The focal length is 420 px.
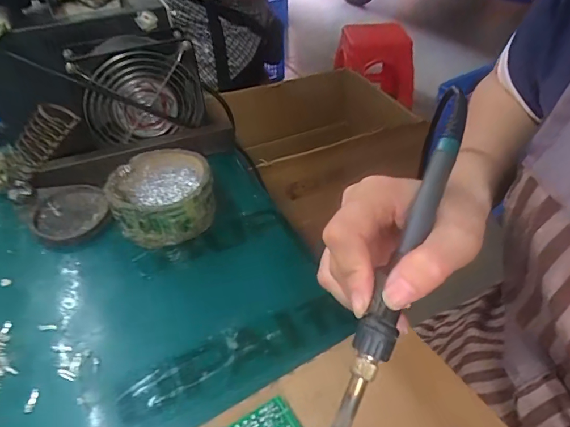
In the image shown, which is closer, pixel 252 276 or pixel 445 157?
pixel 445 157

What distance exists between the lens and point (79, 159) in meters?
0.409

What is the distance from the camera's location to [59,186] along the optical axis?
40.1 cm

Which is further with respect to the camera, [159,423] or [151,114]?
[151,114]

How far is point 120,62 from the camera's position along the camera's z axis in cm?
37.8

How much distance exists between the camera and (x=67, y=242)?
0.362 metres

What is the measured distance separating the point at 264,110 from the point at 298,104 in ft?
0.331

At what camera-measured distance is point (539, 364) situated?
27.0cm

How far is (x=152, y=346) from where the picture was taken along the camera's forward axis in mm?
294

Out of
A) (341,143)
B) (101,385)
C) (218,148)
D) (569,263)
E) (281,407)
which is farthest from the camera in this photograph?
(341,143)

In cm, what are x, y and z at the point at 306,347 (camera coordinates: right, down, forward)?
(1.5, 9.3, 29.0)

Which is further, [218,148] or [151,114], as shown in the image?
[218,148]

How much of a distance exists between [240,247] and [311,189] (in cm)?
52.8

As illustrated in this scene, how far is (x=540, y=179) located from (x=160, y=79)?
337mm

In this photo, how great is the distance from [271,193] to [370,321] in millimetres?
659

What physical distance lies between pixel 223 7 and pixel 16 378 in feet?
2.817

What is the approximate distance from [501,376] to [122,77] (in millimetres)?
404

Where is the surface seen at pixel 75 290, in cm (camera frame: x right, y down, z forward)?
(-16.4, 6.0, 33.0)

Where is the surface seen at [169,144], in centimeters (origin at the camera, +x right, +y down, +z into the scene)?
(-11.9, -7.1, 43.4)

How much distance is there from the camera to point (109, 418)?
0.256m

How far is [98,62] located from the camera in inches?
14.71

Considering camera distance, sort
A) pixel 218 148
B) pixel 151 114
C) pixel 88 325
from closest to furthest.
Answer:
pixel 88 325
pixel 151 114
pixel 218 148

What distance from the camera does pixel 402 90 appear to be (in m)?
1.877
